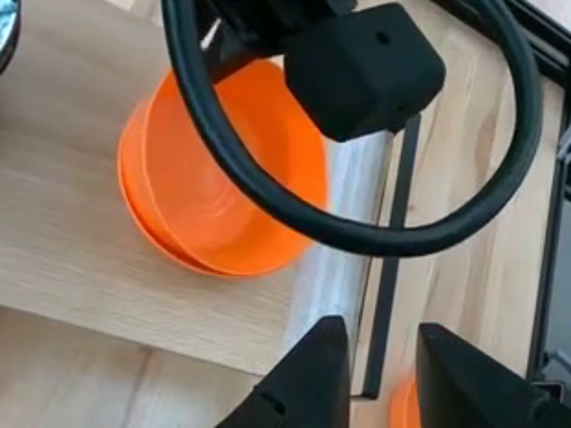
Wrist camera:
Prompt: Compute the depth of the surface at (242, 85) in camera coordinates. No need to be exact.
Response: 0.35 m

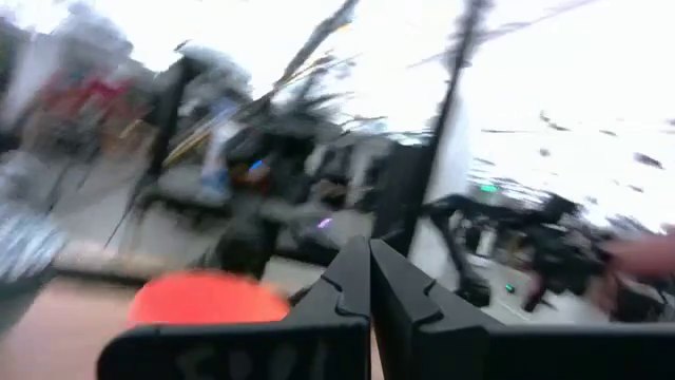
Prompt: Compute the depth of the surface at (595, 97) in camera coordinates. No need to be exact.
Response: 2.89 m

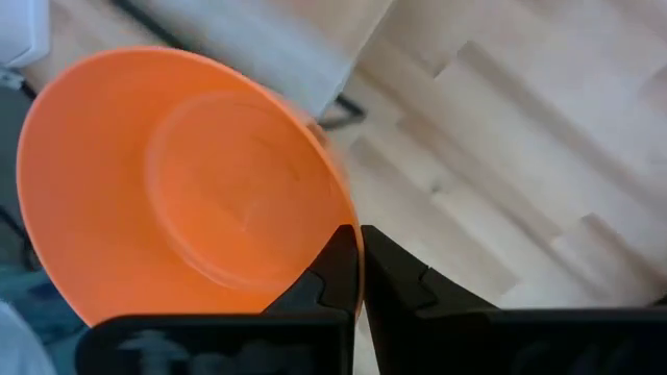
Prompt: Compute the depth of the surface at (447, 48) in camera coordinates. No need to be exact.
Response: 0.31 m

